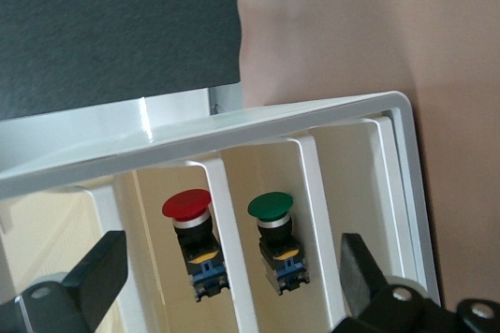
How far must I translate sideways so my jaws align with the red-capped button at pixel (194, 238)?
[A] right 3.7cm
[B] left 3.7cm
Answer: B
How far must I translate sideways so my jaws align with the green-capped button at pixel (275, 238)?
[A] right 2.6cm
[B] left 2.6cm
Answer: A
Along the tool's pointing axis, how far past the tip is the green-capped button at pixel (275, 238)?
[A] 22.2cm
[B] 4.7cm
[C] 13.2cm
[D] 7.9cm
Answer: C
